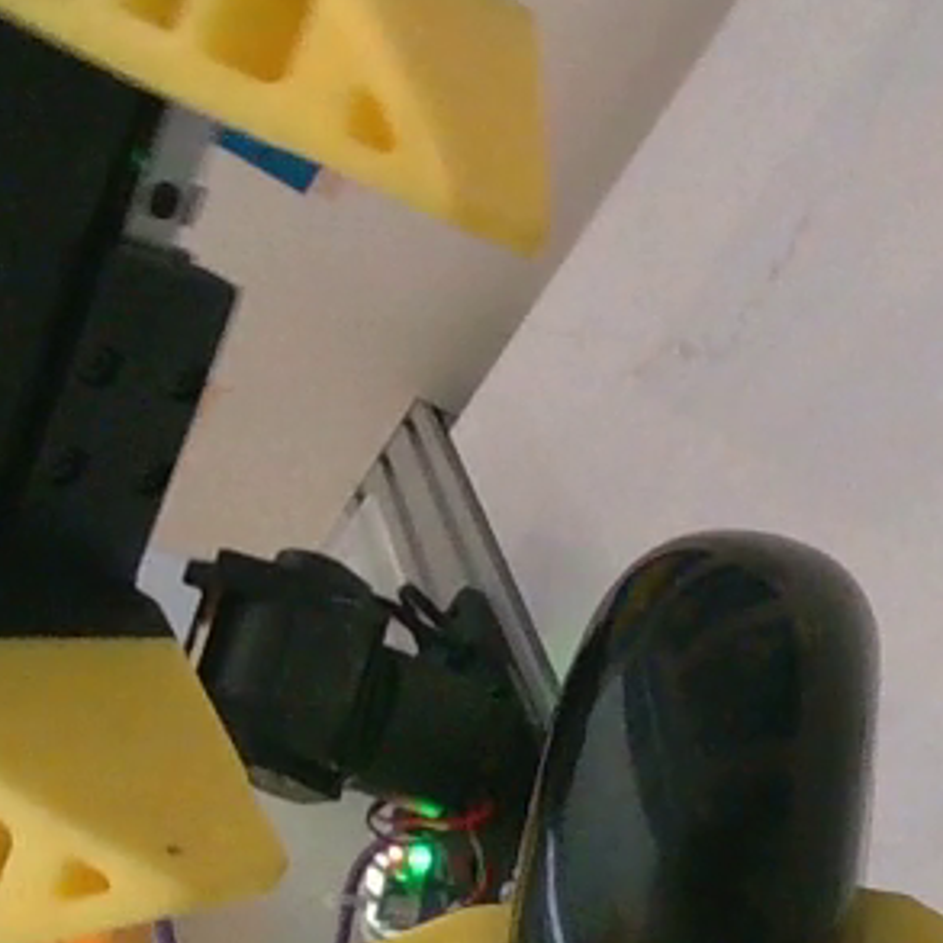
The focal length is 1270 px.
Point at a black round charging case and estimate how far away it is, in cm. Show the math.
Position in the image: (700, 716)
Edge pixels: (520, 872), (848, 918)
Apparent size = √((848 - 520)² + (918 - 872)²) = 331 px
Real size ≈ 1.9 cm
Distance = focal length · real size / apparent size = 1270 · 1.9 / 331 = 7.3 cm
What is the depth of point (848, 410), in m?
0.468
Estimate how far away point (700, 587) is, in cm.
7.8
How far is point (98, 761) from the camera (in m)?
0.141
